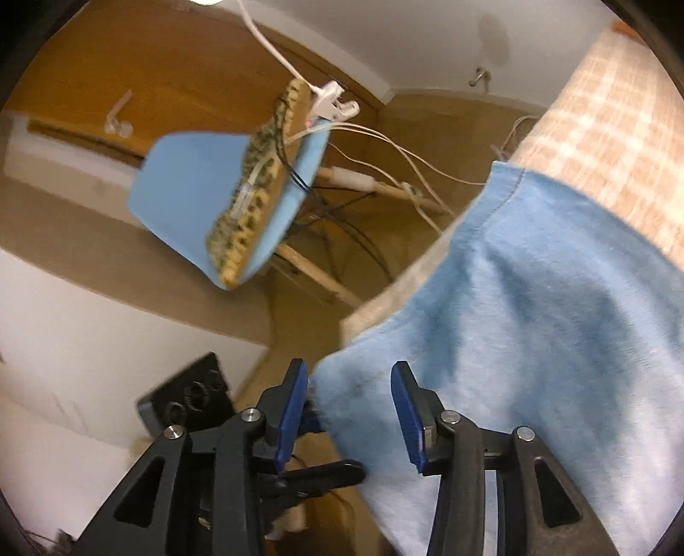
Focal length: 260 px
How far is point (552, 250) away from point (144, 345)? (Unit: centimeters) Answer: 124.3 centimeters
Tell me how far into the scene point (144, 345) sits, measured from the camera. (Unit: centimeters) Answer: 86.5 centimeters
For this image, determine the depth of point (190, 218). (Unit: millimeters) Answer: 594 millimeters
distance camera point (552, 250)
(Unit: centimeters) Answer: 10.3 centimeters
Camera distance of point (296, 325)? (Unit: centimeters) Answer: 105.6 centimeters
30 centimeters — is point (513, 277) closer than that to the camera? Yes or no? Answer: yes
